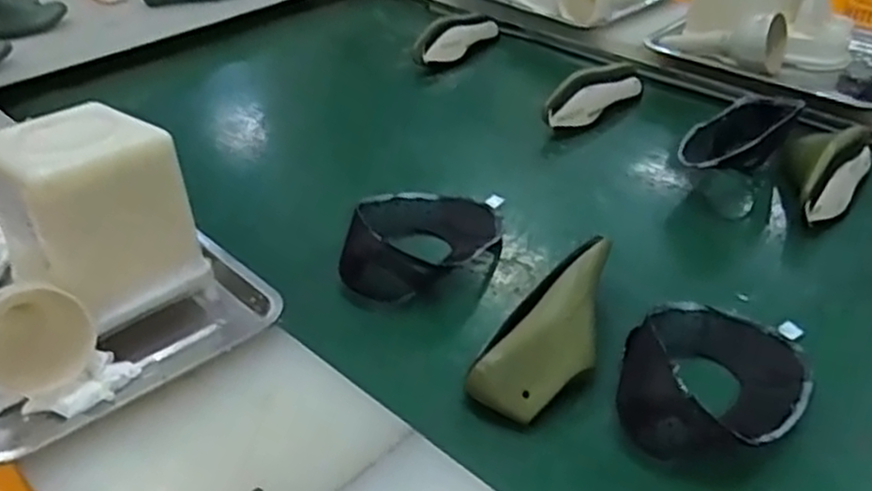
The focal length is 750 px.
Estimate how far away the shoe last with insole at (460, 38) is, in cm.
137.6
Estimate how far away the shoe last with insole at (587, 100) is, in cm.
116.4
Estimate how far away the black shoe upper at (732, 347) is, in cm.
69.2
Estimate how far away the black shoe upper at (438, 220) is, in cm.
87.8
